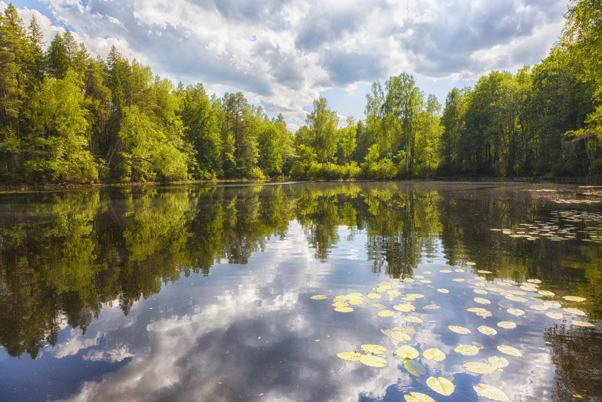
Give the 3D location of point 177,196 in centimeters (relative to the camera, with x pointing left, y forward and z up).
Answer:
(1013, 2264, 39)

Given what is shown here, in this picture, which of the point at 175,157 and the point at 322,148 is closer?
the point at 175,157

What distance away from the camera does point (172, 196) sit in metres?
22.6

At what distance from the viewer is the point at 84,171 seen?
33.1m

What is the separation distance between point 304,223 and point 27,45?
44.6 m

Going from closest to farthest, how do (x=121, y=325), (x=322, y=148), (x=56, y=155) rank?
(x=121, y=325)
(x=56, y=155)
(x=322, y=148)

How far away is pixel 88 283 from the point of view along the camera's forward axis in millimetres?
4906

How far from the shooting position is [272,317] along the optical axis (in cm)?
368

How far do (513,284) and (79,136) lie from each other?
4190 cm

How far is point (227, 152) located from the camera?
58.6 meters

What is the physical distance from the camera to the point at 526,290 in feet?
14.1

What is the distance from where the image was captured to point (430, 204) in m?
15.3

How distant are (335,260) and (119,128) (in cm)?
4505

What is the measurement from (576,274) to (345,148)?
5554 cm

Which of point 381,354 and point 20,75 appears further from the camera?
point 20,75

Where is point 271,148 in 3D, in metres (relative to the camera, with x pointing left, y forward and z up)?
(6.91, 64.06, 12.14)

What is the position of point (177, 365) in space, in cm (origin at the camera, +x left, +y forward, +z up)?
(122, 274, -162)

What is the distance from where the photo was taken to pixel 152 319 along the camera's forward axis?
3654 mm

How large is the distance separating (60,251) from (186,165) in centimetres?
3979

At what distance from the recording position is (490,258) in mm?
5906

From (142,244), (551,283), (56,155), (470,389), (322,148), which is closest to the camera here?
(470,389)

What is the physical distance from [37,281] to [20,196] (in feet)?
82.4

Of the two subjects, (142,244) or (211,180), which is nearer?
(142,244)
